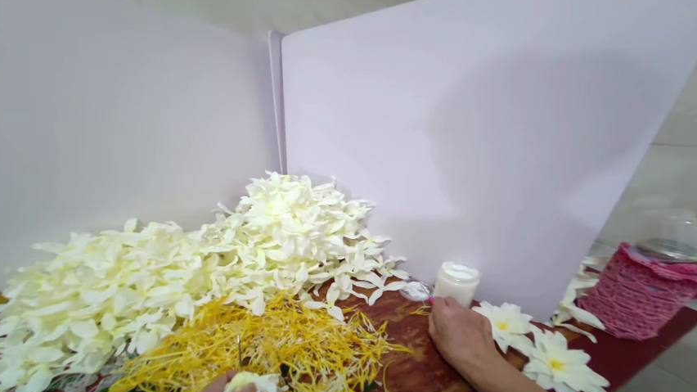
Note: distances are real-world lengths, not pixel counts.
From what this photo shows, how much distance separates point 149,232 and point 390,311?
0.44m

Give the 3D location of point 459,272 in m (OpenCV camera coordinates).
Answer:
(0.193, 0.176, 0.430)

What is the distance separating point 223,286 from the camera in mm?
407

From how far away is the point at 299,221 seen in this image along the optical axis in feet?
1.43

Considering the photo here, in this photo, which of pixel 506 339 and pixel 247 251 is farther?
pixel 247 251

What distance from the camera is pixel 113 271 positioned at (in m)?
0.37

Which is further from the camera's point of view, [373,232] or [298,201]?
[373,232]

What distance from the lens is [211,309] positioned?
1.157ft

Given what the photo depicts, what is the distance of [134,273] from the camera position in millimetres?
373

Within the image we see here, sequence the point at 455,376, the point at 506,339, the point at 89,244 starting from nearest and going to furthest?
the point at 455,376 < the point at 506,339 < the point at 89,244

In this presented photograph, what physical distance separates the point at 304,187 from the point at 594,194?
0.42 metres

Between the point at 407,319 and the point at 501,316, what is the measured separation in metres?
0.14

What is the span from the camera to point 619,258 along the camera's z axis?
36.1cm

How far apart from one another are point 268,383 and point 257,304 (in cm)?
14.9

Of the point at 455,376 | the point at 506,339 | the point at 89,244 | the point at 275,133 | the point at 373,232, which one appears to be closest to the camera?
the point at 455,376

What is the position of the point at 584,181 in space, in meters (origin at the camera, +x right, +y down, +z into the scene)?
(0.296, -0.024, 0.312)

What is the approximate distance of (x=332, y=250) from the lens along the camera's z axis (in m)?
0.48

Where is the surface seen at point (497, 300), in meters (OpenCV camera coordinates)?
(0.255, 0.238, 0.416)

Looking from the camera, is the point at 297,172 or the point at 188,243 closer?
the point at 188,243

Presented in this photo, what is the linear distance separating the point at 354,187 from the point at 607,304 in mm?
491

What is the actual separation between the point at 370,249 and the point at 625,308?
1.351ft

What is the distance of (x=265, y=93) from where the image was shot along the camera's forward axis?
1.949 feet

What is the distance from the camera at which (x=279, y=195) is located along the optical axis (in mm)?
465
